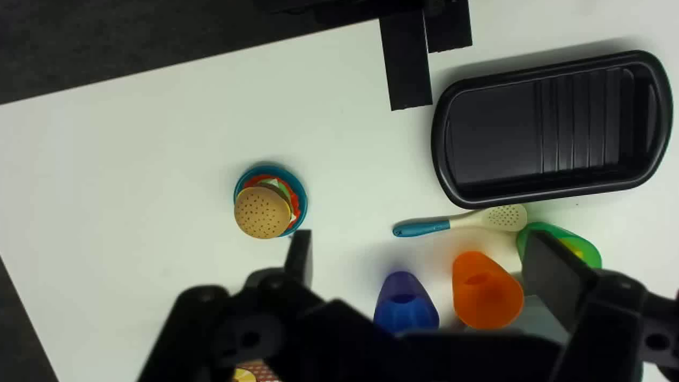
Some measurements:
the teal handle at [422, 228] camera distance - 20.2 inches
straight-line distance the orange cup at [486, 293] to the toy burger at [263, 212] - 10.7 inches
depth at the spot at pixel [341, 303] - 3.9 inches
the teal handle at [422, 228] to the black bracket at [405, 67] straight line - 8.0 inches
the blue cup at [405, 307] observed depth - 17.8 inches
